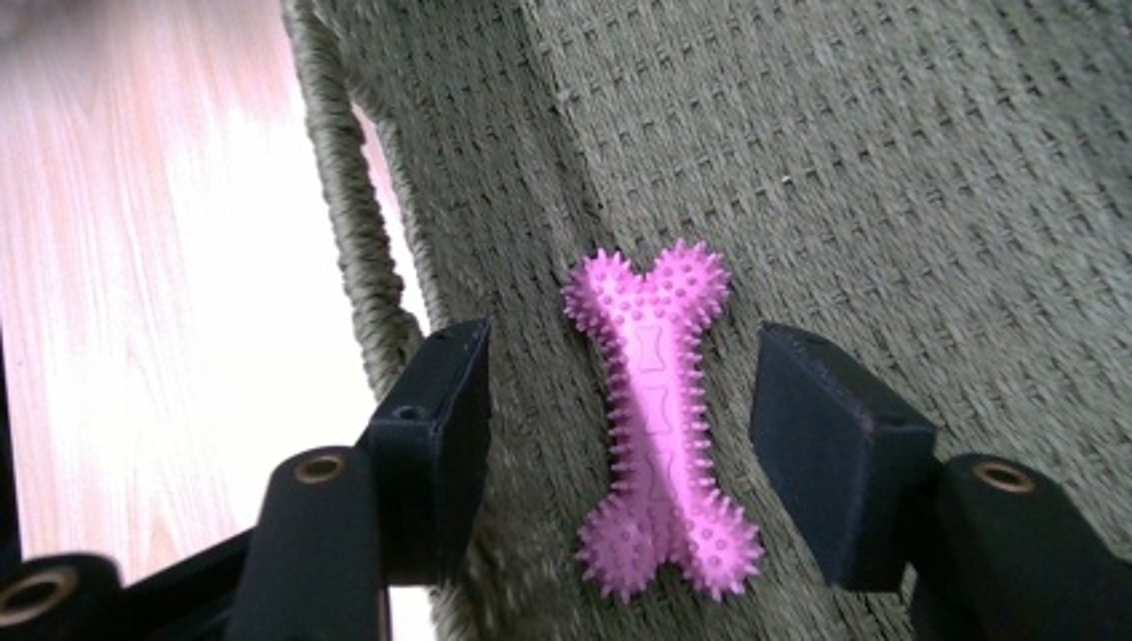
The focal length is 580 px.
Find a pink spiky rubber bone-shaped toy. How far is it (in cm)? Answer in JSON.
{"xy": [666, 516], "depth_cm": 18.2}
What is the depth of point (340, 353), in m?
0.252
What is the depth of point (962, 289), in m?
0.206
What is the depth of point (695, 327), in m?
0.201
